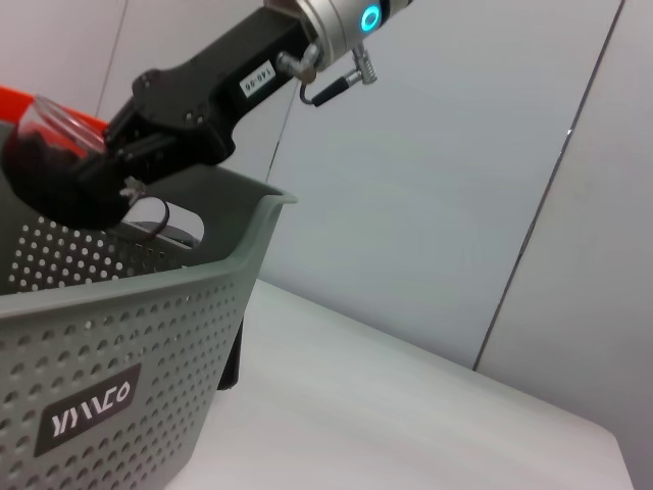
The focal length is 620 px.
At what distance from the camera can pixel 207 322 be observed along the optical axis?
1.093 feet

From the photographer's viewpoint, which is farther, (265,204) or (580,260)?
(580,260)

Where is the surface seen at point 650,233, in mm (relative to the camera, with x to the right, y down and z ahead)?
(423, -21, 805)

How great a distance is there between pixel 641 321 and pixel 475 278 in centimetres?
21.3

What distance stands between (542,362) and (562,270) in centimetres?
13.0

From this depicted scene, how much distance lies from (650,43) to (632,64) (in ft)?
0.11

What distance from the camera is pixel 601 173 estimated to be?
81.9cm

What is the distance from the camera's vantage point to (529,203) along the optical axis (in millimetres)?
847

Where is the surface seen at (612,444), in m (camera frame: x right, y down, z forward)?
(0.351, 0.235, 0.753)

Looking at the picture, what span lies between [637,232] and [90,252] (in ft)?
2.22

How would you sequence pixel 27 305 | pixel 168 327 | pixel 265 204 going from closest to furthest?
pixel 27 305
pixel 168 327
pixel 265 204

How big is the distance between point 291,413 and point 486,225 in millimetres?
453

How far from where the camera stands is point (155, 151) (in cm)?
37.0

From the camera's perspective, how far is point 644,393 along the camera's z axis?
2.684ft

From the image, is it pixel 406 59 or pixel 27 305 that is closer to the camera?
pixel 27 305

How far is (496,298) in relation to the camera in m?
0.87

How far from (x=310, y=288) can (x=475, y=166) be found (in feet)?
0.99

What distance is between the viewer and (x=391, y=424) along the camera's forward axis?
1.915ft

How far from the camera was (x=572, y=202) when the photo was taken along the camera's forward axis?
0.83 meters

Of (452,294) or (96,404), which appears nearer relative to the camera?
(96,404)

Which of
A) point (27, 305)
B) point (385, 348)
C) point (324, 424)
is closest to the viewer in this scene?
point (27, 305)

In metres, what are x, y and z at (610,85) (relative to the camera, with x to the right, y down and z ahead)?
(0.374, -0.212, 0.809)

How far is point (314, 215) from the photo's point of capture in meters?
0.94
